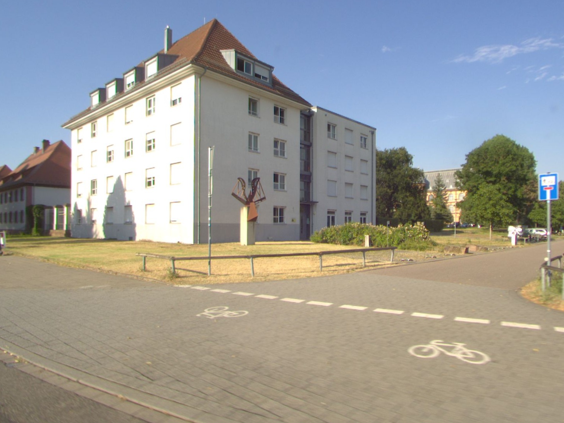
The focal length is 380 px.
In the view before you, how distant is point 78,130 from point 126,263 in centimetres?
3327

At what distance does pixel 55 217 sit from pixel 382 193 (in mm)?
50784

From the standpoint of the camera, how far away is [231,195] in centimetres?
2837

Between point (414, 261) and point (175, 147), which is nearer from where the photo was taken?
point (414, 261)

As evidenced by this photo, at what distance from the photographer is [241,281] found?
35.3 feet

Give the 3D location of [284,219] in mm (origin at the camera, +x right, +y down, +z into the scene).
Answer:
(286, 626, 32556)

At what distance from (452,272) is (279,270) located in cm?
627

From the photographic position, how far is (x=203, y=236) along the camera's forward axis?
26.7m

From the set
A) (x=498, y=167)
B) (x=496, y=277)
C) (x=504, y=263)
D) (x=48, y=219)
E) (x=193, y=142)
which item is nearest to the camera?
(x=496, y=277)

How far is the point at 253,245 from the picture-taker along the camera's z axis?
25.1m

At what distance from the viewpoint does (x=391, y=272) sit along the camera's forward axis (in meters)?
13.0

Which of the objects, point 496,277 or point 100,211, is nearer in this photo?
point 496,277

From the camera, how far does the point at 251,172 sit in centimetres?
3139

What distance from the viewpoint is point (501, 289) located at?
31.5ft

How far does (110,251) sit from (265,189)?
1344cm

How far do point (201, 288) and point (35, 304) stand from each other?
3.32 metres

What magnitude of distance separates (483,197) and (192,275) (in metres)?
34.9

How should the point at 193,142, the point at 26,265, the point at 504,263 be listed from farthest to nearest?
the point at 193,142
the point at 504,263
the point at 26,265

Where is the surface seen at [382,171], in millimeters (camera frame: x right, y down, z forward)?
(20174, -7580, 74549)

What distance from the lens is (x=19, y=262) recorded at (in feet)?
55.6

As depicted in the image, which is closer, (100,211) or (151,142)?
(151,142)

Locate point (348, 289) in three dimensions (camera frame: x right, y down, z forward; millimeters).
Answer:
(1641, 1843, 9272)

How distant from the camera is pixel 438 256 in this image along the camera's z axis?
67.6 ft
